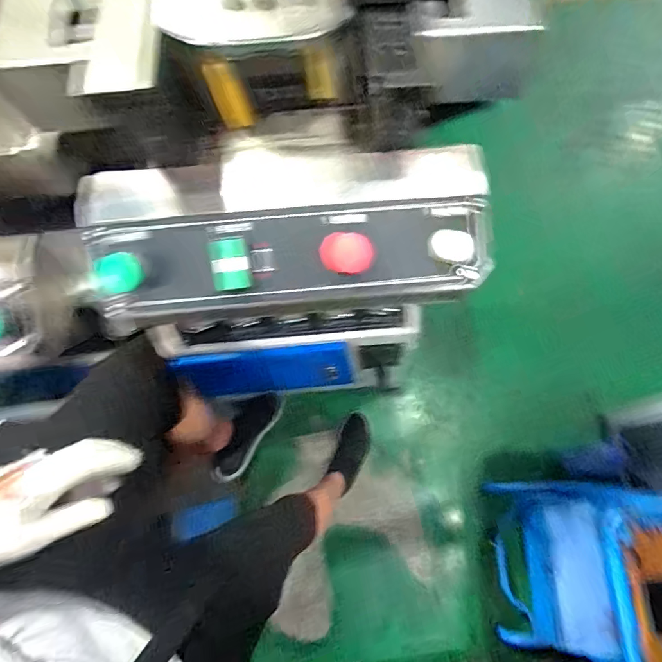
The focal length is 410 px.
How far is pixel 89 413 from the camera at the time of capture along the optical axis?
747 mm

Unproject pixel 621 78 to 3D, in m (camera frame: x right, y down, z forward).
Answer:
(1.207, -1.049, 1.554)

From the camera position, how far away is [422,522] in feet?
3.853

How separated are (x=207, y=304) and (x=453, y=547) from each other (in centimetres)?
105.4

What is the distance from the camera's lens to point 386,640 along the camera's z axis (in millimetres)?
1094

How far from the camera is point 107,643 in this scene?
18.01 inches

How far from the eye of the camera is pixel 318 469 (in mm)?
1232

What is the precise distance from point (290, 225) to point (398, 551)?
1.084 m

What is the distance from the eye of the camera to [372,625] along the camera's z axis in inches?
44.04

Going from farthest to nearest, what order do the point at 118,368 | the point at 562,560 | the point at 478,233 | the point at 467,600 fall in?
the point at 467,600
the point at 562,560
the point at 118,368
the point at 478,233

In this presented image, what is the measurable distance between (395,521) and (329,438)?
1.016 feet

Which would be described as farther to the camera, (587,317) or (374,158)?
(587,317)

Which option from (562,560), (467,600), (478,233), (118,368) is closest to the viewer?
(478,233)

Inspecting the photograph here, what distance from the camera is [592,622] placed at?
86.7cm

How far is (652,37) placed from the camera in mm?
1486

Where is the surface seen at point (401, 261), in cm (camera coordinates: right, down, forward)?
(9.0, -8.7, 49.5)

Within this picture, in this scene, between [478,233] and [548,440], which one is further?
[548,440]

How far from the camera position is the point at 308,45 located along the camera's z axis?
368mm

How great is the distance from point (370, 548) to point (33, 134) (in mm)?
1191

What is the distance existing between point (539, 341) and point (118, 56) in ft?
3.957

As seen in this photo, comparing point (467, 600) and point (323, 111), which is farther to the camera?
point (467, 600)

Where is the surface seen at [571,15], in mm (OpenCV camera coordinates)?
(924, -1210, 1454)

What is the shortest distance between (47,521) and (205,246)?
0.307 meters
